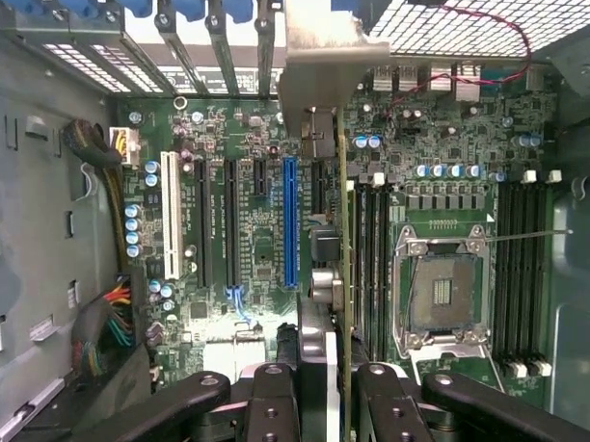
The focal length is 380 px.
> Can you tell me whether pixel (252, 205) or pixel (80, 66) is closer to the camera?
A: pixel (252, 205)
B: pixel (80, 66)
B
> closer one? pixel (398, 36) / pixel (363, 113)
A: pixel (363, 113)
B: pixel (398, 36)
B
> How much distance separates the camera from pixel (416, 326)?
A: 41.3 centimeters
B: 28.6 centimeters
B
